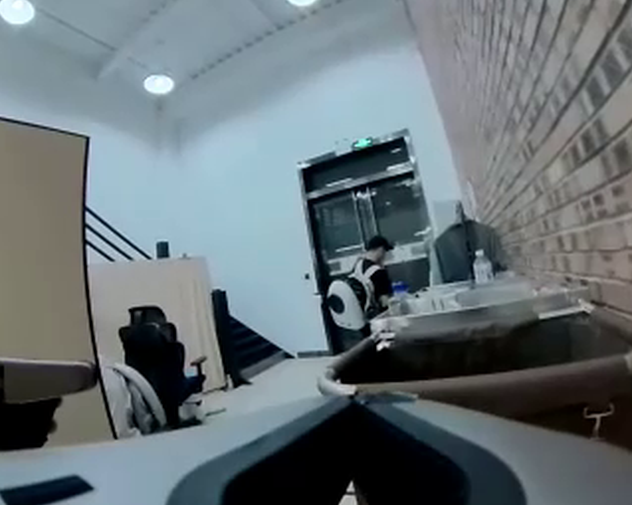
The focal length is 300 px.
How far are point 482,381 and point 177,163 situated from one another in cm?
680.2

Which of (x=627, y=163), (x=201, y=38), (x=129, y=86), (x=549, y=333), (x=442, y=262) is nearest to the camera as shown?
(x=627, y=163)

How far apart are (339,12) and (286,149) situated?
106.59 inches

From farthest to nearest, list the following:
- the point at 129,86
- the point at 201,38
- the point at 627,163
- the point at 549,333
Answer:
the point at 129,86
the point at 201,38
the point at 549,333
the point at 627,163

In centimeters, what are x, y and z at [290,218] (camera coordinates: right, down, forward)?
(-42.5, -54.8, 486.6)

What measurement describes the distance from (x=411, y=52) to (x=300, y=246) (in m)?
3.544

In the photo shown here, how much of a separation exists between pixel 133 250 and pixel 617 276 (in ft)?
18.935

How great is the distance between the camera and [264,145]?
5.044 m

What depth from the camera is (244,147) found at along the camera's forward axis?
5.205m

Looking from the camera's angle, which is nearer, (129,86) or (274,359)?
(274,359)

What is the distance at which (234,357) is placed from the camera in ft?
12.845

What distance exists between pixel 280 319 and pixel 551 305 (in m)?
4.751

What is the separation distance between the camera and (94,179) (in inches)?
176.81

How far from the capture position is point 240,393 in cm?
351.8

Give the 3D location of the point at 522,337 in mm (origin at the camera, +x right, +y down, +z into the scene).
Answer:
(365, 157, 450)

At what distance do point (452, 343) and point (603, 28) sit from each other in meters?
0.582

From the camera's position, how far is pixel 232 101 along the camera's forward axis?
5.326 meters

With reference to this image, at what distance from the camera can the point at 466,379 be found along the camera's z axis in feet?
0.866

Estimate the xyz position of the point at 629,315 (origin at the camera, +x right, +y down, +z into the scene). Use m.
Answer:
(0.552, 0.120, 0.359)

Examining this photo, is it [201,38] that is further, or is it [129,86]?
[129,86]

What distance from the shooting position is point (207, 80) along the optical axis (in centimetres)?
566.3

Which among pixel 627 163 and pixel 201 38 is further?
pixel 201 38

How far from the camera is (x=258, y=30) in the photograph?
189.06 inches
